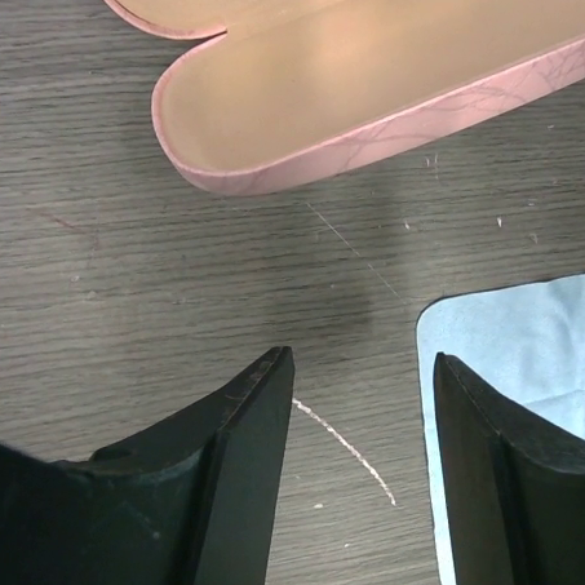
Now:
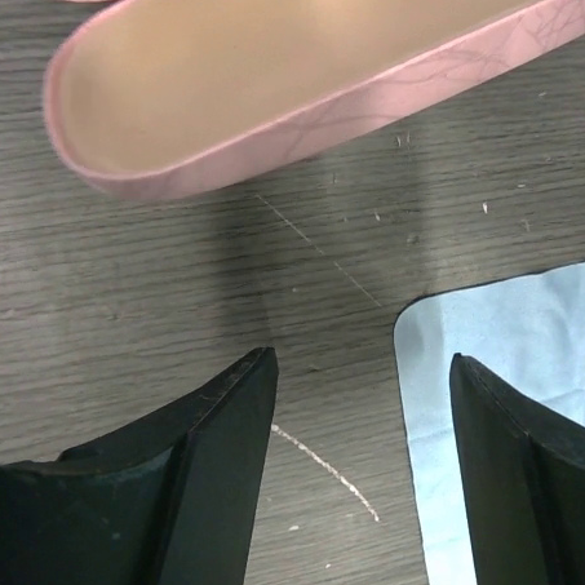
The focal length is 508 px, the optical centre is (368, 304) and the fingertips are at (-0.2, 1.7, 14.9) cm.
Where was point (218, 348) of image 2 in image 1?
[263, 334]
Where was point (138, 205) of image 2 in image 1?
[207, 206]
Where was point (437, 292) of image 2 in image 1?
[455, 294]
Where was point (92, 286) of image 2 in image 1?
[161, 274]
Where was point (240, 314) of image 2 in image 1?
[284, 305]
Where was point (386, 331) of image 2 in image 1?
[410, 327]
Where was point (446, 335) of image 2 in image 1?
[462, 334]
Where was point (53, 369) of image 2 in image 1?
[121, 346]
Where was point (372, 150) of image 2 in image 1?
[405, 168]
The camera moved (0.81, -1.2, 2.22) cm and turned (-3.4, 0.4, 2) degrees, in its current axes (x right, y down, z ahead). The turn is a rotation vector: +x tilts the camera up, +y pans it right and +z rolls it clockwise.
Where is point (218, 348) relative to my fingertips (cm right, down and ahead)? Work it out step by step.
Same point in image 1: (263, 334)
Lens distortion: small
With the camera's turn undone = (263, 334) rotated by (3.4, -0.4, -2) degrees = (260, 308)
Disparity in x = 260 - 218 = 42 px
Pixels from centre = 260 - 368 = -108 px
Depth = (focal length * move right - pixels from centre * move ahead) / disparity = (508 * 0.81 - (-108) * 2.22) / 42 = (411.48 - (-239.76)) / 42 = 651.24 / 42 = 15.5 cm
Right of the camera = (x - centre x) * depth / focal length = (218 - 368) * 15.5 / 508 = -4.6 cm
Down from the camera = (y - centre y) * depth / focal length = (348 - 304) * 15.5 / 508 = 1.3 cm
From the fingertips = (right, down, depth) - fingertips = (-4.6, 1.3, 15.5) - (-0.2, 1.7, 14.9) = (-4.4, -0.4, 0.6) cm
Between the fingers? maybe
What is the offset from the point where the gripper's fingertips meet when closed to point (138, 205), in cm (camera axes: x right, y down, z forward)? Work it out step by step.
Same point in image 1: (207, 206)
Lens distortion: small
With the camera's turn undone = (207, 206) rotated by (3.4, -0.4, -2) degrees = (197, 180)
Disparity in x = 197 - 138 = 59 px
Pixels from centre = 197 - 368 = -171 px
Depth = (focal length * move right - pixels from centre * move ahead) / disparity = (508 * 0.81 - (-171) * 2.22) / 59 = (411.48 - (-379.62)) / 59 = 791.1 / 59 = 13.4 cm
Right of the camera = (x - centre x) * depth / focal length = (138 - 368) * 13.4 / 508 = -6.1 cm
Down from the camera = (y - centre y) * depth / focal length = (205 - 304) * 13.4 / 508 = -2.6 cm
From the fingertips = (right, down, depth) - fingertips = (-6.1, -2.6, 13.4) - (-0.2, 1.7, 14.9) = (-5.9, -4.3, -1.5) cm
Between the fingers? no
